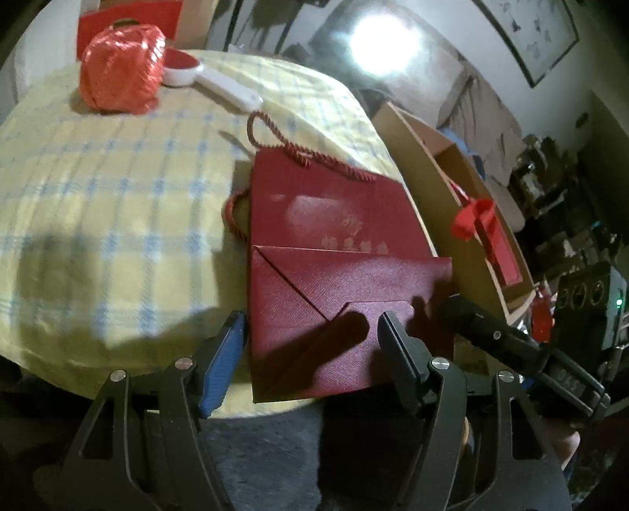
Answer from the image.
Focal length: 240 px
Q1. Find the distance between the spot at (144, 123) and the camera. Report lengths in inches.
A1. Looks like 6.5 inches.

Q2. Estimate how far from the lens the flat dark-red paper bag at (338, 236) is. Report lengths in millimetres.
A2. It's roughly 165 millimetres from the lens.

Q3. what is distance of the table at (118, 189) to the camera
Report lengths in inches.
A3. Approximately 5.2 inches.

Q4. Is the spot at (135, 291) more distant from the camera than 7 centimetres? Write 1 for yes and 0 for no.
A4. 1

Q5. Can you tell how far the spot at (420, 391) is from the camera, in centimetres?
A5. Somewhere near 6.8 centimetres.

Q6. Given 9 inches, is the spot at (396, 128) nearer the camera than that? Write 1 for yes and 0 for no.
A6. 0

